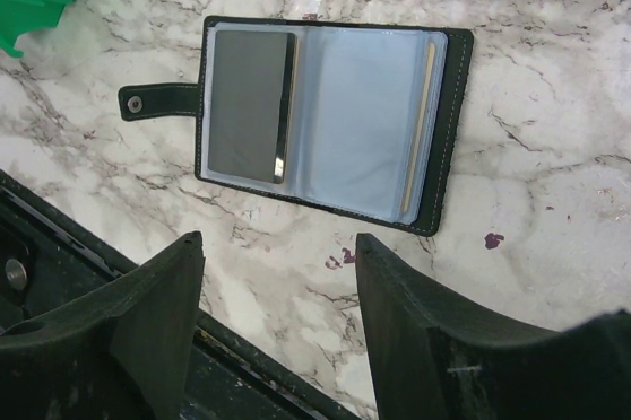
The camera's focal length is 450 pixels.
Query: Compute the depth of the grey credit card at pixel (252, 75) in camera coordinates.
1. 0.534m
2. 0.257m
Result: 2. 0.257m
